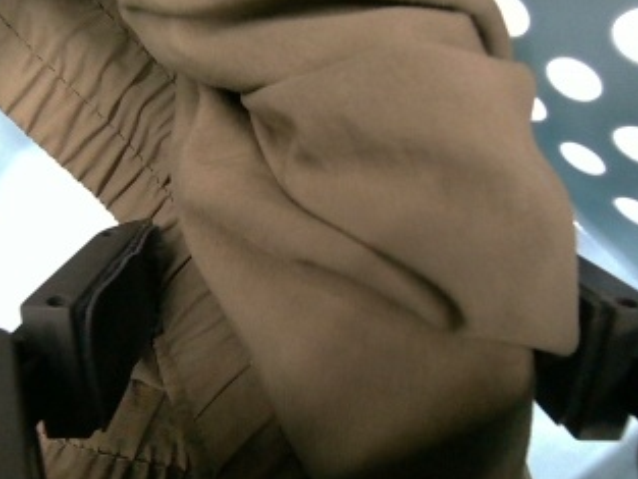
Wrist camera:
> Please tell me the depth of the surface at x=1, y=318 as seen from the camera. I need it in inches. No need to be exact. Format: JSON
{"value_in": 5}
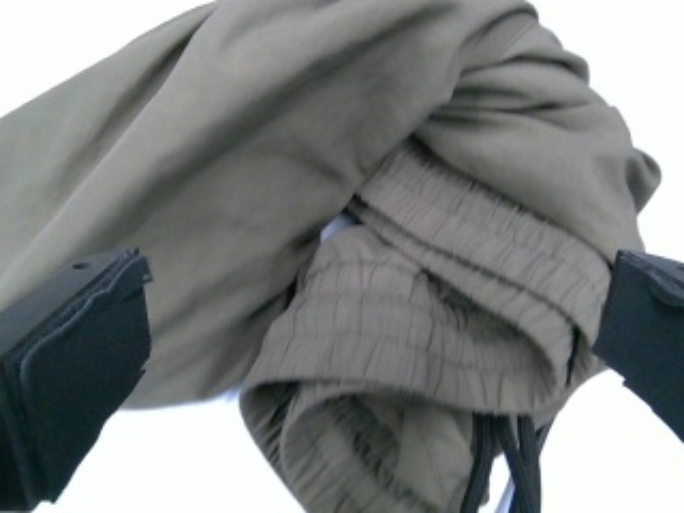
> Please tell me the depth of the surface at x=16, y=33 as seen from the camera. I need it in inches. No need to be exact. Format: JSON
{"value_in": 11}
